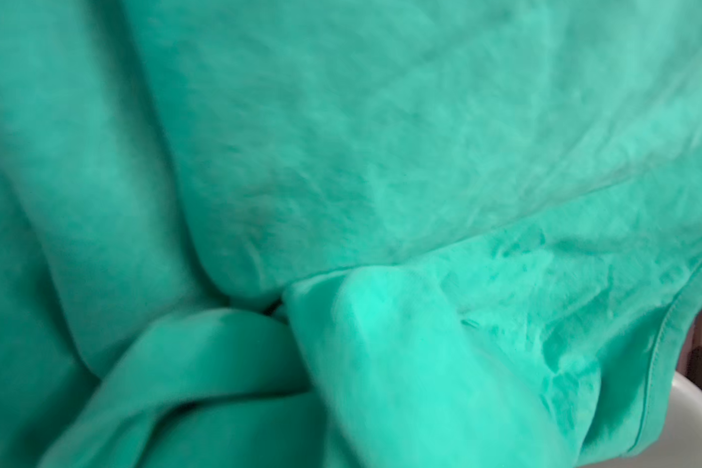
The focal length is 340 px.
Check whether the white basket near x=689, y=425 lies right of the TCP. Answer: yep
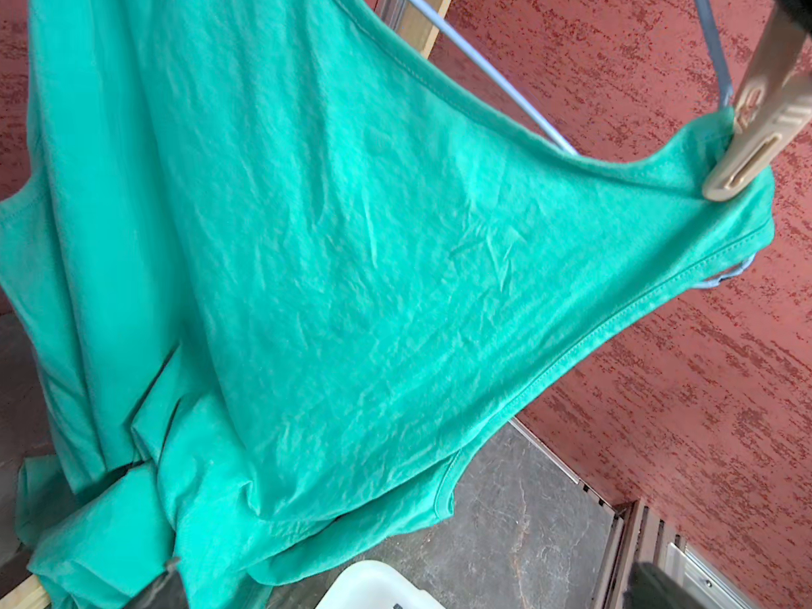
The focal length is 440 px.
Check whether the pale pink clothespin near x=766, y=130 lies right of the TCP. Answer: yep
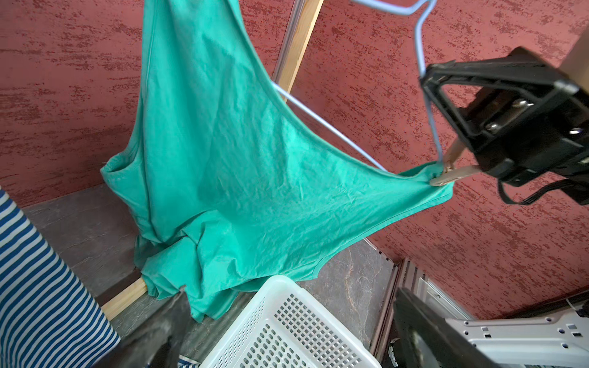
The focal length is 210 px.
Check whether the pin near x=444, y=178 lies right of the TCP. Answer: yep
